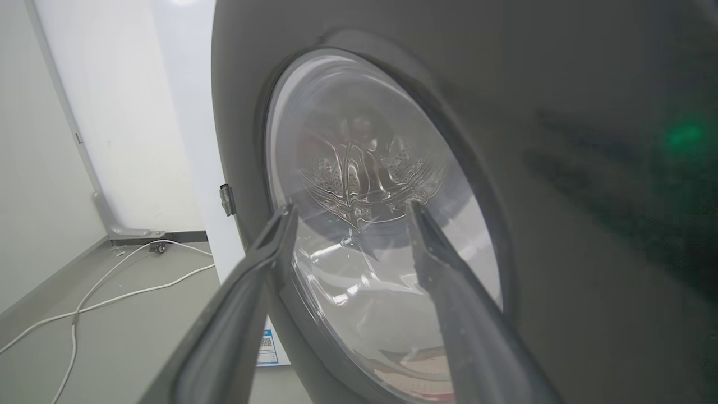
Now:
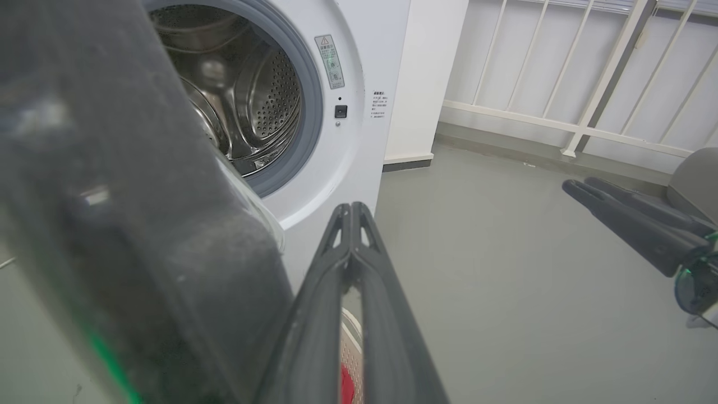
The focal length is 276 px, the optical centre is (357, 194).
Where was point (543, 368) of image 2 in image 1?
out of view
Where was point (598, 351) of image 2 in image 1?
out of view
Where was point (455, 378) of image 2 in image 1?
out of view
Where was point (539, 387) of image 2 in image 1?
out of view
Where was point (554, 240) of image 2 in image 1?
out of view
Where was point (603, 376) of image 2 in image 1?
out of view
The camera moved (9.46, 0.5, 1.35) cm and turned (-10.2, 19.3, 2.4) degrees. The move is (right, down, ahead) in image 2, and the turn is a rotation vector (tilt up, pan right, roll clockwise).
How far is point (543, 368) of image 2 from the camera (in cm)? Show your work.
In image 1: out of view, so can't triangulate
Estimated depth ≈ 60.5 cm
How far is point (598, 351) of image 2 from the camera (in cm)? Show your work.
In image 1: out of view, so can't triangulate
Estimated depth ≈ 64.9 cm
